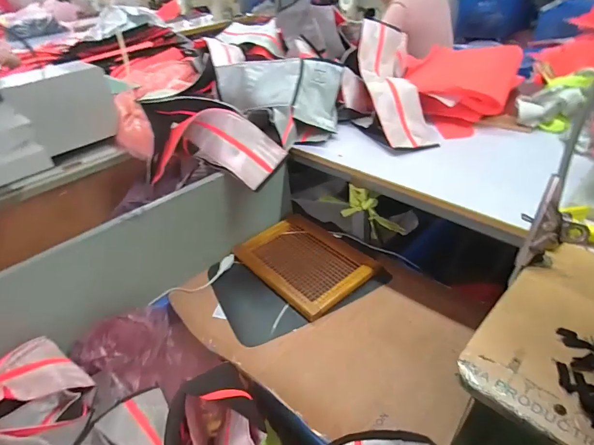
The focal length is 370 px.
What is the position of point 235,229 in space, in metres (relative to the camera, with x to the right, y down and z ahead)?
(-0.167, 0.019, 1.012)

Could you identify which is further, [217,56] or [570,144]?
[217,56]

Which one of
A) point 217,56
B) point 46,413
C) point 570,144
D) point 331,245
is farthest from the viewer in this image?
point 217,56

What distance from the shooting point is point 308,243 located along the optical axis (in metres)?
1.03

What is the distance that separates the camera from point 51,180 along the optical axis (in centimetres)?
102.6

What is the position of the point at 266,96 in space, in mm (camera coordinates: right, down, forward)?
(-81, -337, 1000)

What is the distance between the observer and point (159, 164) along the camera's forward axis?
3.317ft

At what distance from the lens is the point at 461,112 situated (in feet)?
3.34

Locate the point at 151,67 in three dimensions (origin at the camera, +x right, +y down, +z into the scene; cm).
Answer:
(-63.4, -67.2, 162.7)

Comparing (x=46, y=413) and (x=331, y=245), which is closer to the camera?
(x=46, y=413)

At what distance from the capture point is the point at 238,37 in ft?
4.84

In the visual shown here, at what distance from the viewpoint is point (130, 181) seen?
1.13 meters

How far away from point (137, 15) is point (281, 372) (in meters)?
2.12

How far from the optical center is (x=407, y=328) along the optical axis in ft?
2.57

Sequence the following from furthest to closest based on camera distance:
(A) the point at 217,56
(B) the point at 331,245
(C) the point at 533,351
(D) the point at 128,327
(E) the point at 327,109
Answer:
1. (A) the point at 217,56
2. (E) the point at 327,109
3. (B) the point at 331,245
4. (D) the point at 128,327
5. (C) the point at 533,351

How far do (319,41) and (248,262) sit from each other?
863mm

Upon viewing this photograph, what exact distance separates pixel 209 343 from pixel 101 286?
10.24 inches

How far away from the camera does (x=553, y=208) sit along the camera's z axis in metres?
0.54

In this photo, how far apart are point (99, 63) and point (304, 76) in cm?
108.2

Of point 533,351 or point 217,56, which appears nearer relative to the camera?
point 533,351

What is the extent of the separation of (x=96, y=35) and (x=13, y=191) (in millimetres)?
1597

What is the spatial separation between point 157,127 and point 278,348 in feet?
2.17

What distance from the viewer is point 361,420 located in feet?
2.16
